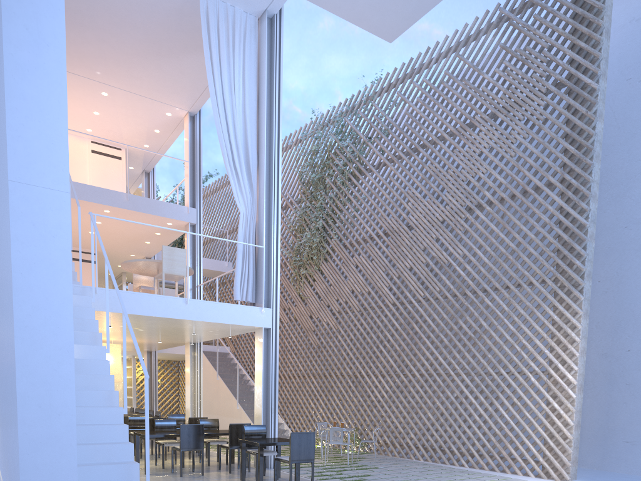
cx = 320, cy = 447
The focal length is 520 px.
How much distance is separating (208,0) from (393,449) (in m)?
4.24

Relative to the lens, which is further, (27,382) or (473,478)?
(473,478)

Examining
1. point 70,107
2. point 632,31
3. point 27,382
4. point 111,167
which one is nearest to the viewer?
point 27,382

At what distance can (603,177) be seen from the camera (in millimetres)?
4904

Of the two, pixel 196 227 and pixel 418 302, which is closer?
pixel 418 302

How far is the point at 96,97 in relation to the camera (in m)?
5.44

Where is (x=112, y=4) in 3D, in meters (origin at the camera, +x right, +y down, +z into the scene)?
(-1.66, -3.54, 4.12)

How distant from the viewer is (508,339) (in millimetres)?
4593

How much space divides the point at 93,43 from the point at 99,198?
1.28m

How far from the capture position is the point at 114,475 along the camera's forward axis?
2.57m

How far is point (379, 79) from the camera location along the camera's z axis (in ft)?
18.7

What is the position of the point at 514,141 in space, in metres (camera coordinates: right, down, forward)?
(1.68, -2.65, 4.45)

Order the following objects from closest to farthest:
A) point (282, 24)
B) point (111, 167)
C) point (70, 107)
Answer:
point (282, 24)
point (70, 107)
point (111, 167)

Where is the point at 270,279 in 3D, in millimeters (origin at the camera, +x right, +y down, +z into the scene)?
(-427, -1440, 4416)

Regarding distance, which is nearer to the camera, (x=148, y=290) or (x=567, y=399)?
(x=567, y=399)

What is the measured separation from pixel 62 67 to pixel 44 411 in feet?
3.98

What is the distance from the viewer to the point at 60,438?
1.93 m

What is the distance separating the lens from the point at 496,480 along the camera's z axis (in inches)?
168

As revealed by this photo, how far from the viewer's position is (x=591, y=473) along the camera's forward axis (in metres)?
4.79

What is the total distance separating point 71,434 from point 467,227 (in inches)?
167

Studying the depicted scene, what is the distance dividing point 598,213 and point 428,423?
8.42 ft

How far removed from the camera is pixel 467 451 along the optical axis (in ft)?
16.6

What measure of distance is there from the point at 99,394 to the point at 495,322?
3451 millimetres
